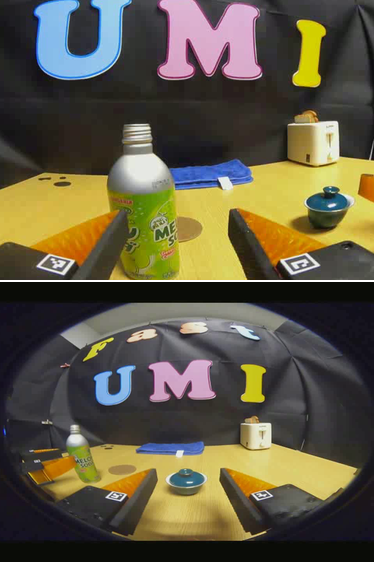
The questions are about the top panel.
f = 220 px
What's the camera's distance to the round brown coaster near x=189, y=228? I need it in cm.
Maybe 31.9 centimeters.

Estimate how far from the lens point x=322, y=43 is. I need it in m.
Around 0.690 meters.

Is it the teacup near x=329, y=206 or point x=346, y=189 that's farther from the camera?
point x=346, y=189

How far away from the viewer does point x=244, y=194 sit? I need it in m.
It's 0.473 meters away.

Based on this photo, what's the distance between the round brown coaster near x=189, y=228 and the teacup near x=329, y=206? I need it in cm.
My estimate is 21.0 centimeters.

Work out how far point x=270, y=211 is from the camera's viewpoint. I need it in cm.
The depth is 35.3 centimeters.

